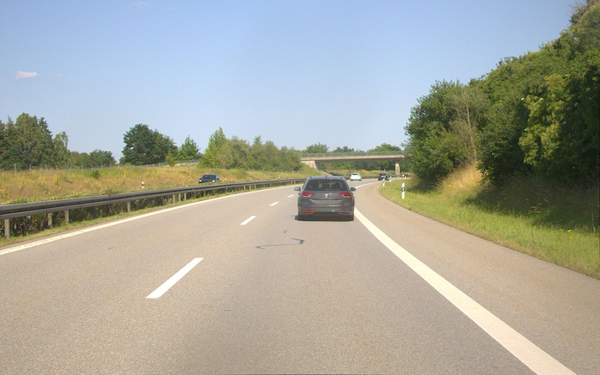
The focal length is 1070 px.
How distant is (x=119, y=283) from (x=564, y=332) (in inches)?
245

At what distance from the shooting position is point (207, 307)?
11781mm

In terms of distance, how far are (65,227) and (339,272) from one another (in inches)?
464

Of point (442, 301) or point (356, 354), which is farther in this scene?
point (442, 301)

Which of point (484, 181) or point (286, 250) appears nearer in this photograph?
point (286, 250)

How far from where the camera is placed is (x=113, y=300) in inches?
485

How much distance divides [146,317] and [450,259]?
8833 mm

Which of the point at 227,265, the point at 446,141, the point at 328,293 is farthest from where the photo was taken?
the point at 446,141

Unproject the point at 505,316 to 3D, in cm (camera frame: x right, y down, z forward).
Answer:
(220, 140, 1140)

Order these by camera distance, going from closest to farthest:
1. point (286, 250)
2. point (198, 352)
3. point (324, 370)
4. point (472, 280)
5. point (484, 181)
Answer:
point (324, 370) → point (198, 352) → point (472, 280) → point (286, 250) → point (484, 181)

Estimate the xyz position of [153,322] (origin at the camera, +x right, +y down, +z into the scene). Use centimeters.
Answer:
(-143, 136, 1056)

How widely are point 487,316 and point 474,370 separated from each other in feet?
10.5

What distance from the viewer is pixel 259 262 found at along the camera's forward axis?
58.9 ft

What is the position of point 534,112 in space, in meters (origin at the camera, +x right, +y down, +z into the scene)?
(8.66, -2.59, 39.23)

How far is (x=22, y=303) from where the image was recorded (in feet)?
38.9

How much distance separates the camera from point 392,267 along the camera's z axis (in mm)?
16965

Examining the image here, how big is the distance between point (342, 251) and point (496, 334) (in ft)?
33.2

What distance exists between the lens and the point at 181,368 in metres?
8.15

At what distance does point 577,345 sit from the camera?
31.2 feet

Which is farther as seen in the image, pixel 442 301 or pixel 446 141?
pixel 446 141

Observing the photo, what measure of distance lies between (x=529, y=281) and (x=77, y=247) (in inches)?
364

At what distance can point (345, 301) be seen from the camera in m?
12.5

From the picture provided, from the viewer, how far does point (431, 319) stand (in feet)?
36.4
